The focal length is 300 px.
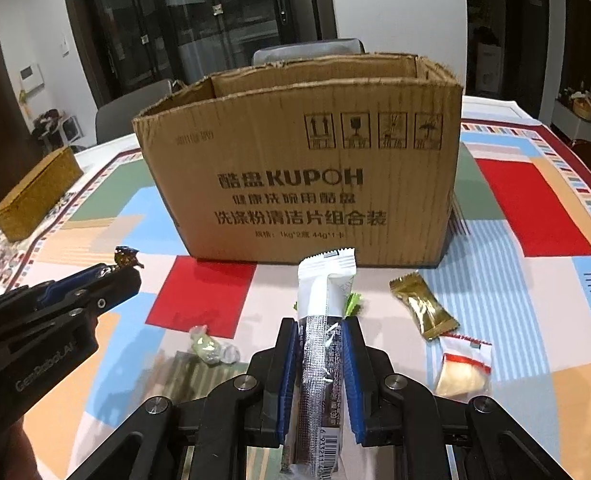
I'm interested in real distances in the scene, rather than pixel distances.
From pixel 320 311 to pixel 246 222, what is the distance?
13.6 centimetres

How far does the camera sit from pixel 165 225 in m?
0.354

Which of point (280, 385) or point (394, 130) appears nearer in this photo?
point (280, 385)

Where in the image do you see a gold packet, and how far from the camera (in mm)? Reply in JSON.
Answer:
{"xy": [425, 307], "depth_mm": 197}

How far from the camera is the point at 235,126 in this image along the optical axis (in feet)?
0.581

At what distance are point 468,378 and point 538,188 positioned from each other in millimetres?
279

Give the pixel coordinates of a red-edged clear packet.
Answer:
(463, 369)

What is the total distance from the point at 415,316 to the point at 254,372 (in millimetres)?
153

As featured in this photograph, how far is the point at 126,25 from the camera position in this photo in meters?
1.248

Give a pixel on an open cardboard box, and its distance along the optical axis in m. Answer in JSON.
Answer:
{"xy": [310, 175], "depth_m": 0.191}

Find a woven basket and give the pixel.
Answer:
[38, 199]

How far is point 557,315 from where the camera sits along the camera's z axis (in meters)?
0.166

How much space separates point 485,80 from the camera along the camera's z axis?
247.2 centimetres

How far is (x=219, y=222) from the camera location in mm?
241

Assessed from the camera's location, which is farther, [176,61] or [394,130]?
[176,61]

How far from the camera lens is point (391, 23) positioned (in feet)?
3.226

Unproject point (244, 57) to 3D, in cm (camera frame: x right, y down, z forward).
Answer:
(-28.5, -96.3, 134.1)

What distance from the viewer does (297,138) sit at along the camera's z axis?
17.4 cm

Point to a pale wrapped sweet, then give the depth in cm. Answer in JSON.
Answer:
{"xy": [214, 348], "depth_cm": 21.1}

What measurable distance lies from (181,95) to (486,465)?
0.320m

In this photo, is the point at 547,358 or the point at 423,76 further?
the point at 423,76

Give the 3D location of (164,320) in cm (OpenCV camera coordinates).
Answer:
(-12.0, 7.2, 24.5)
